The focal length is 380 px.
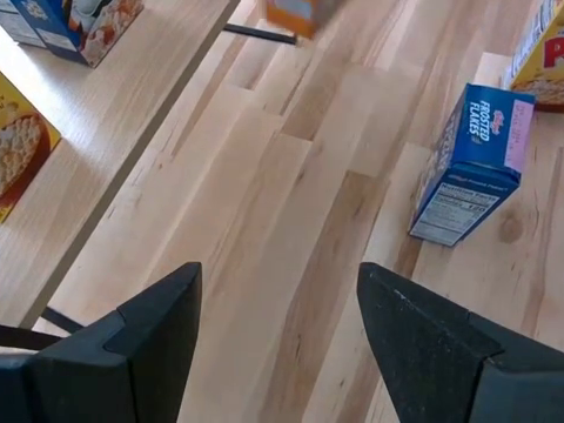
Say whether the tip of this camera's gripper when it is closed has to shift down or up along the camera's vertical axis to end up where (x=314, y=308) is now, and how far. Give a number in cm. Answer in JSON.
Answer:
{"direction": "down", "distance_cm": 6.5}

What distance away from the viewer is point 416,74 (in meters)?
0.435

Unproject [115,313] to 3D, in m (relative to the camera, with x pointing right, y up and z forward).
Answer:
(-0.032, -0.019, 0.070)

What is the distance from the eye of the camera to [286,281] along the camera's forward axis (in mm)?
347

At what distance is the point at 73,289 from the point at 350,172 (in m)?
0.299

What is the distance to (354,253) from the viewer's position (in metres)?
0.354

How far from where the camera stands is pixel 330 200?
378 millimetres

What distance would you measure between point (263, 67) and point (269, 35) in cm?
5.3

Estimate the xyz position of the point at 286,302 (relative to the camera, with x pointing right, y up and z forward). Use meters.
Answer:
(0.003, -0.081, 0.339)

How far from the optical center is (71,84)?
10.65 inches

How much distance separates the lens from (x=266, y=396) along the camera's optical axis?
308 mm

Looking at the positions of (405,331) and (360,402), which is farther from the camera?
(360,402)

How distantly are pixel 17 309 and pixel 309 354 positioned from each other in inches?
8.60

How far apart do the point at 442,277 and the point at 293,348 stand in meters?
0.142

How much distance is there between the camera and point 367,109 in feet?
1.378

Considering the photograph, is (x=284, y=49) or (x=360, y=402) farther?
(x=284, y=49)

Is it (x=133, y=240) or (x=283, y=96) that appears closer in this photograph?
(x=133, y=240)

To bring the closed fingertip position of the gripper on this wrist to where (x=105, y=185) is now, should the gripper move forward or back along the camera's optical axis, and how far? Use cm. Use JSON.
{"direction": "forward", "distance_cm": 12.2}

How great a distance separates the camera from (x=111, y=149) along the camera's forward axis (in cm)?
24.3

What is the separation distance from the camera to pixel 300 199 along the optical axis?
0.381m

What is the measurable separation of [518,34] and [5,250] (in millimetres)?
538

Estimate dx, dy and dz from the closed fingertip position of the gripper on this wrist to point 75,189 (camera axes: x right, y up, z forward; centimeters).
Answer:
(-13.2, 3.4, 12.2)

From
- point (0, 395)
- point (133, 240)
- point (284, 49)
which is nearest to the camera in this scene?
point (0, 395)

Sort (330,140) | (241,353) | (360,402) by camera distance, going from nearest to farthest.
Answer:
(360,402) → (241,353) → (330,140)

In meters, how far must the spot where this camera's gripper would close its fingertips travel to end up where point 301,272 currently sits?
0.243

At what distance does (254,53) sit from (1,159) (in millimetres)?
333

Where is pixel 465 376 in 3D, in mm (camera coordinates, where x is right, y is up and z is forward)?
(30, -27, 64)
